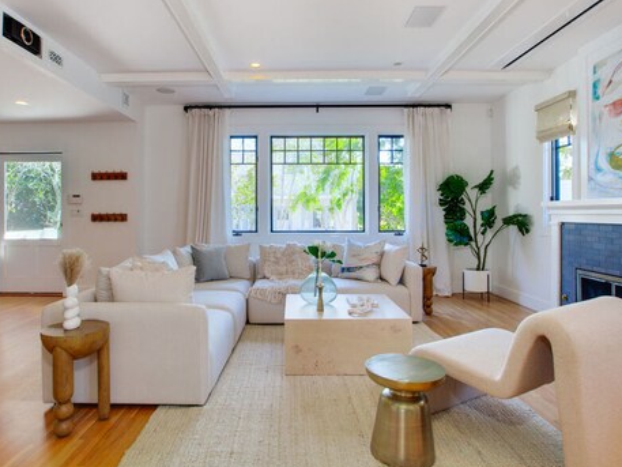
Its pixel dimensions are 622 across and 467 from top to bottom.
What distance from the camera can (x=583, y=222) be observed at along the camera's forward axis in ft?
12.1

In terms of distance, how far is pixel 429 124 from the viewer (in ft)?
19.0

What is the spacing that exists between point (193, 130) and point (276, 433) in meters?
4.64

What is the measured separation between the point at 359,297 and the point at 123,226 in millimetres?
3854

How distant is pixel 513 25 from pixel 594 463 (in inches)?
129

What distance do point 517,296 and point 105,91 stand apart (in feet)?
18.5

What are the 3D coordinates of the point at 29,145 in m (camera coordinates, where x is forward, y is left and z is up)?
(5.85, 4.03, 1.27)

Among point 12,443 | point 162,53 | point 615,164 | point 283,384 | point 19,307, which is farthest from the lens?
point 19,307

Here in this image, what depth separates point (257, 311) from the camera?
4.25m

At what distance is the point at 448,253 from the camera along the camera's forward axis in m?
5.97

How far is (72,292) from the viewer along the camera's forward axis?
7.56 feet

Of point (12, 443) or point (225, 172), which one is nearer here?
point (12, 443)

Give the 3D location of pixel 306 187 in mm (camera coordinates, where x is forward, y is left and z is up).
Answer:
(6062, 60, 694)

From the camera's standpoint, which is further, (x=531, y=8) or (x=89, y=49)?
(x=89, y=49)

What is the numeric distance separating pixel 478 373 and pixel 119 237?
5229 mm

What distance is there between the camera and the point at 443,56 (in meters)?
4.05

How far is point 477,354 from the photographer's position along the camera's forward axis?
220 centimetres

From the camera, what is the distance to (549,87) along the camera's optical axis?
461 cm

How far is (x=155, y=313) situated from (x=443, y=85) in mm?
4229

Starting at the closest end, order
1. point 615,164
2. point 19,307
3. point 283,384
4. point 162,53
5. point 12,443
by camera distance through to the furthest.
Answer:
point 12,443, point 283,384, point 615,164, point 162,53, point 19,307

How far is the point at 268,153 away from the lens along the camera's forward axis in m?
5.98

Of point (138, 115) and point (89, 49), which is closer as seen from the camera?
point (89, 49)

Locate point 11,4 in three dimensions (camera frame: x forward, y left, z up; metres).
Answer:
(3.06, 2.28, 1.74)
